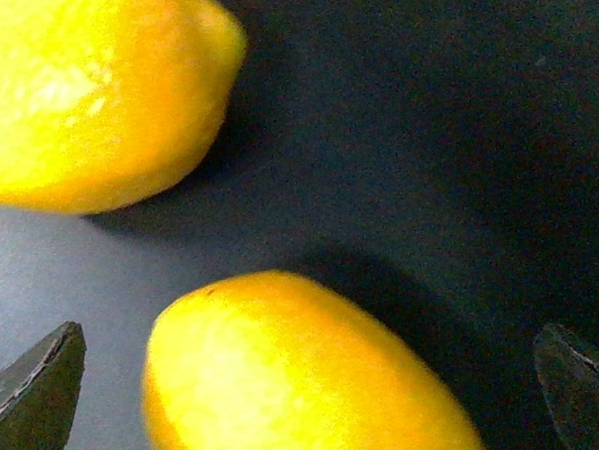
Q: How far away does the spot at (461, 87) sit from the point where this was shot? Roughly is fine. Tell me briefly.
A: About 16 cm from the camera.
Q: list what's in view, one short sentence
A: Yellow lemon-like fruit and the gripper's two dark fingertips are visible over a dark surface.
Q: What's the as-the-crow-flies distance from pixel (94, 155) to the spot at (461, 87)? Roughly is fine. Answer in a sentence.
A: The distance is about 11 cm.
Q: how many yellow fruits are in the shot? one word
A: Two
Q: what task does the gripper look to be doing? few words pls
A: Reaching to pick up fruit
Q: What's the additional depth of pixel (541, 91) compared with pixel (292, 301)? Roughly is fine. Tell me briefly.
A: 6 cm farther.
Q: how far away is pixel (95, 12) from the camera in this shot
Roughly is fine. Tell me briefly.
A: Roughly 11 cm.
